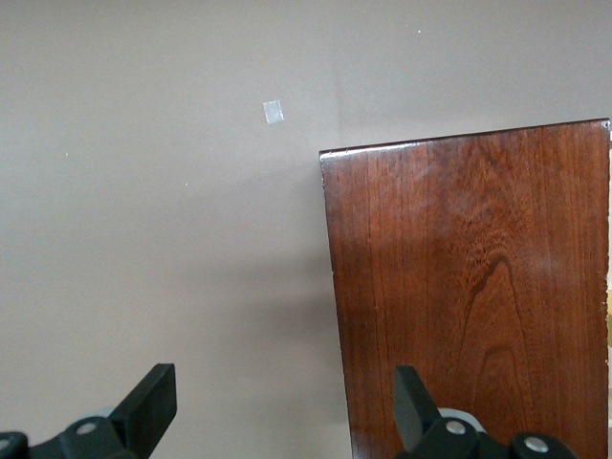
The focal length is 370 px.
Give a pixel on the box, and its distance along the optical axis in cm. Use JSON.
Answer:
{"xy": [468, 286], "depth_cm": 34.8}

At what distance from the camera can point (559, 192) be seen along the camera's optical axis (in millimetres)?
333

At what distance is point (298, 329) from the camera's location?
578 mm

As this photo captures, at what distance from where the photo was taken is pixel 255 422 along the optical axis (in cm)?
60.3

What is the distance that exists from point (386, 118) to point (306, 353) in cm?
37.6

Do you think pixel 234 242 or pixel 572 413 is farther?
pixel 234 242

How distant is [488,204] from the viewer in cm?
33.6

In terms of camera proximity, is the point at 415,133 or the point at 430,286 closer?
the point at 430,286

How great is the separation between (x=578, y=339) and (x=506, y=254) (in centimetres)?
11.2

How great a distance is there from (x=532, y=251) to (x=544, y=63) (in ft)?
1.07

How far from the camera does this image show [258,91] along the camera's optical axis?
52.7 centimetres

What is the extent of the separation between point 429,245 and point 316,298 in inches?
10.36

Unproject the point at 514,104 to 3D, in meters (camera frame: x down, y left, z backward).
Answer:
(-0.182, -0.291, -0.520)

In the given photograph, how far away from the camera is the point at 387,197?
13.30 inches

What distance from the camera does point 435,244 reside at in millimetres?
343

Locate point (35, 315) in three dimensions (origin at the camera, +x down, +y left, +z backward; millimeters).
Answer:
(130, 437, -588)

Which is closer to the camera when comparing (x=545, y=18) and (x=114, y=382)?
(x=545, y=18)

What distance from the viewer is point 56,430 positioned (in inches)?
24.23
